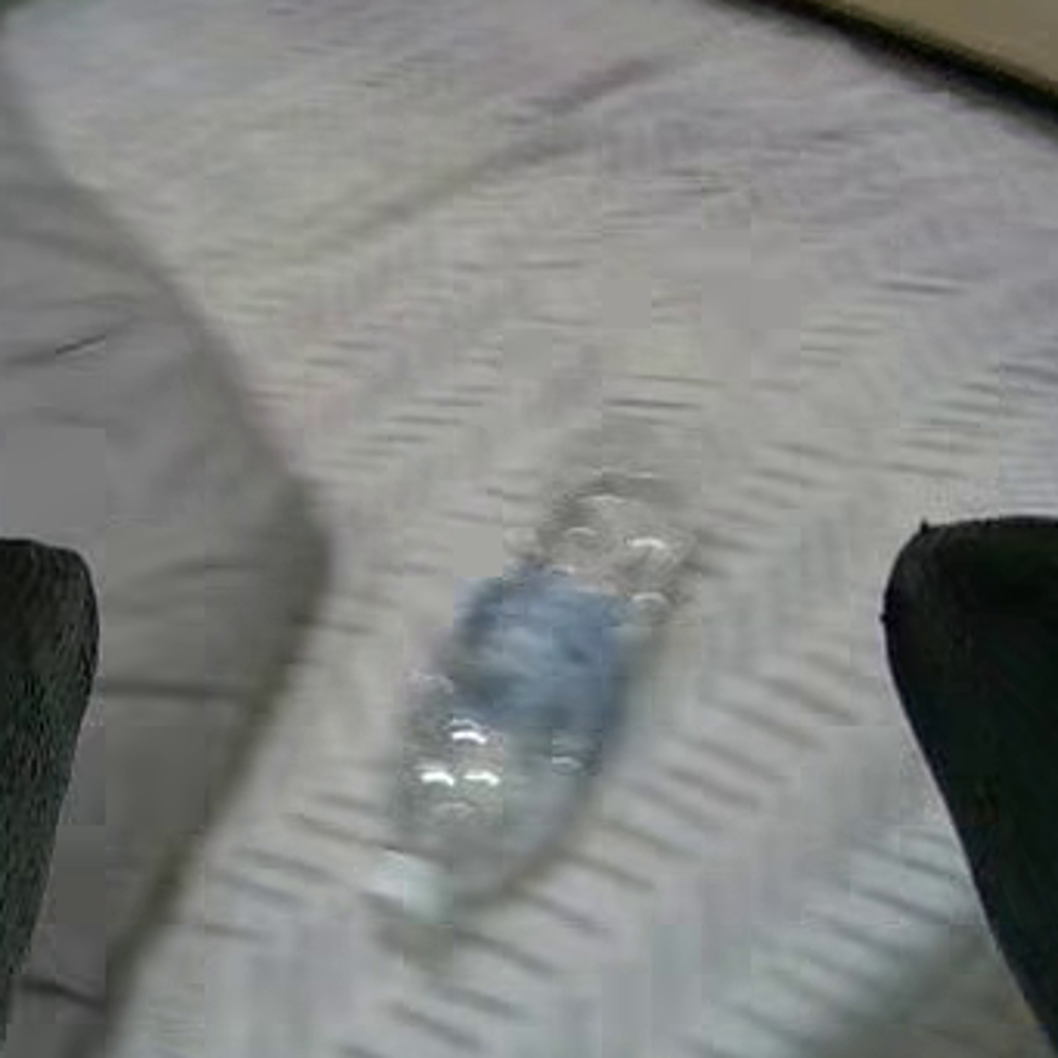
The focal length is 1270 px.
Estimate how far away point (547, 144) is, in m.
0.708
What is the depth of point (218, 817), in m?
0.421
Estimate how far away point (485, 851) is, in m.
0.399
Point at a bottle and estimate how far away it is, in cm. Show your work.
Location: (516, 708)
Endpoints: (442, 645), (616, 732)
Size in the image = √((616 − 442)² + (732 − 645)²) = 195 px
True size ≈ 6.6 cm
Depth = focal length × true size / size in the image = 1270 × 6.6 / 195 = 43.0 cm
